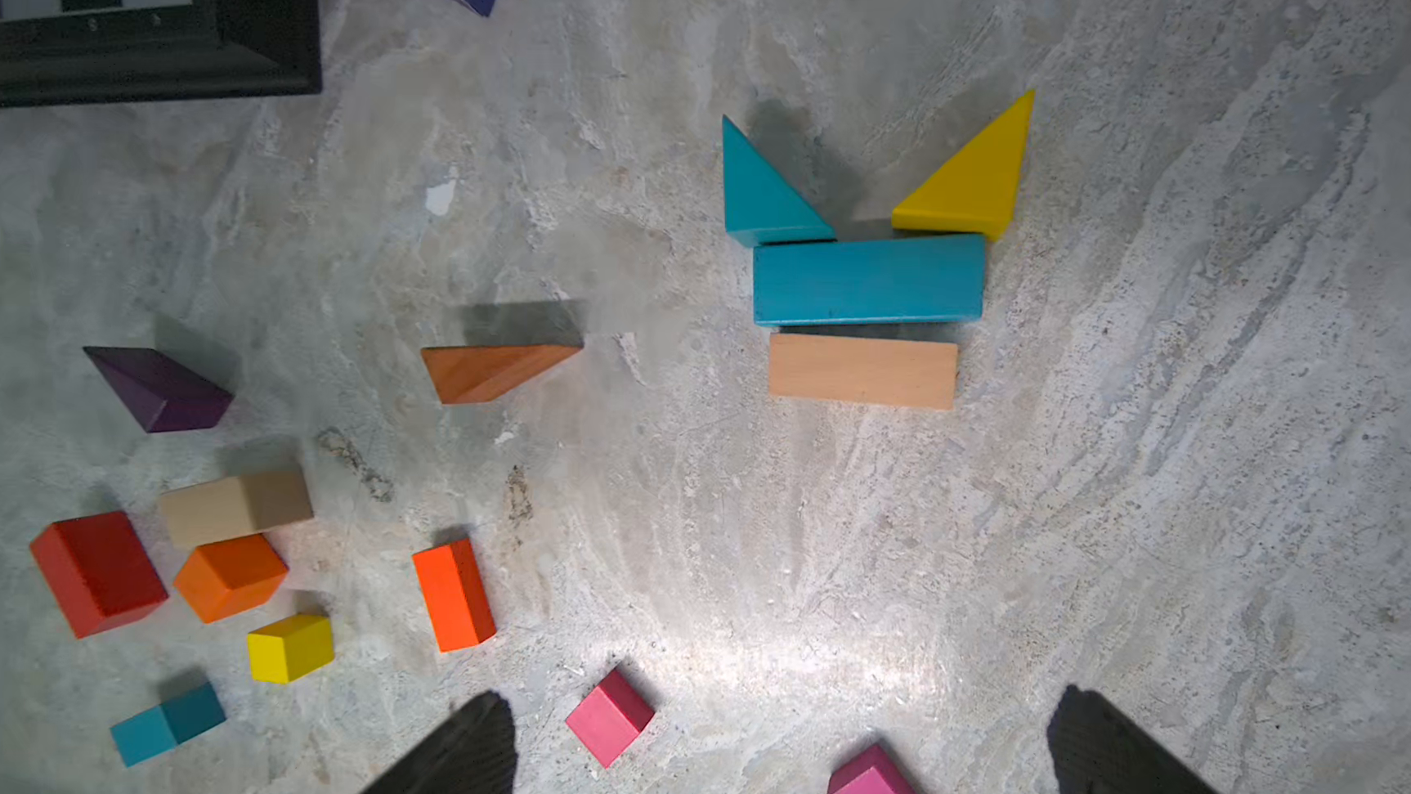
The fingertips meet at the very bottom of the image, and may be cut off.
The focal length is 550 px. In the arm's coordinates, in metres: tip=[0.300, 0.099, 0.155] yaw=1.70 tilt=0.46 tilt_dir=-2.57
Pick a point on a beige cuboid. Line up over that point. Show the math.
Beige cuboid: pixel (860, 371)
Where the gripper would land: (848, 556)
Error right in the picture ≈ 0.005 m
Error up in the picture ≈ 0.074 m
Picture right, in the arm's axes = (cos(yaw), sin(yaw)) = (cos(1.70), sin(1.70)) = (-0.129, 0.992)
Picture up, in the arm's axes = (-sin(yaw), cos(yaw)) = (-0.992, -0.129)
Move = error right × picture right + error up × picture up = 0.005 × (-0.129, 0.992) + 0.074 × (-0.992, -0.129) = (-0.074, -0.005) m
Target = tip + move = (0.300, 0.099) + (-0.074, -0.005) = (0.226, 0.094) m
Length of the move = √((-0.074)² + (-0.005)²) = 0.074 m
Lined up before moving (within 0.02 m)? 0.074 ≥ 0.02, so no
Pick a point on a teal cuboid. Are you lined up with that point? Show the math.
Teal cuboid: pixel (868, 280)
Where the gripper would land: (848, 556)
Error right in the picture ≈ 0.008 m
Error up in the picture ≈ 0.106 m
Picture right, in the arm's axes = (cos(yaw), sin(yaw)) = (cos(1.70), sin(1.70)) = (-0.129, 0.992)
Picture up, in the arm's axes = (-sin(yaw), cos(yaw)) = (-0.992, -0.129)
Move = error right × picture right + error up × picture up = 0.008 × (-0.129, 0.992) + 0.106 × (-0.992, -0.129) = (-0.106, -0.006) m
Target = tip + move = (0.300, 0.099) + (-0.106, -0.006) = (0.194, 0.093) m
Length of the move = √((-0.106)² + (-0.006)²) = 0.106 m
Lined up (within 0.02 m)? 0.106 ≥ 0.02, so no
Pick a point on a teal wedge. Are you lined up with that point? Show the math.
Teal wedge: pixel (763, 190)
Where the gripper would land: (848, 556)
Error right in the picture ≈ -0.033 m
Error up in the picture ≈ 0.136 m
Picture right, in the arm's axes = (cos(yaw), sin(yaw)) = (cos(1.70), sin(1.70)) = (-0.129, 0.992)
Picture up, in the arm's axes = (-sin(yaw), cos(yaw)) = (-0.992, -0.129)
Move = error right × picture right + error up × picture up = -0.033 × (-0.129, 0.992) + 0.136 × (-0.992, -0.129) = (-0.131, -0.050) m
Target = tip + move = (0.300, 0.099) + (-0.131, -0.050) = (0.169, 0.049) m
Length of the move = √((-0.131)² + (-0.050)²) = 0.140 m
Lined up (within 0.02 m)? 0.140 ≥ 0.02, so no
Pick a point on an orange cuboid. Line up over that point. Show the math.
Orange cuboid: pixel (452, 595)
Where the gripper would land: (848, 556)
Error right in the picture ≈ -0.194 m
Error up in the picture ≈ -0.027 m
Picture right, in the arm's axes = (cos(yaw), sin(yaw)) = (cos(1.70), sin(1.70)) = (-0.129, 0.992)
Picture up, in the arm's axes = (-sin(yaw), cos(yaw)) = (-0.992, -0.129)
Move = error right × picture right + error up × picture up = -0.194 × (-0.129, 0.992) + (-0.027) × (-0.992, -0.129) = (0.052, -0.189) m
Target = tip + move = (0.300, 0.099) + (0.052, -0.189) = (0.352, -0.090) m
Length of the move = √(0.052² + (-0.189)²) = 0.196 m
Lined up before moving (within 0.02 m)? 0.196 ≥ 0.02, so no
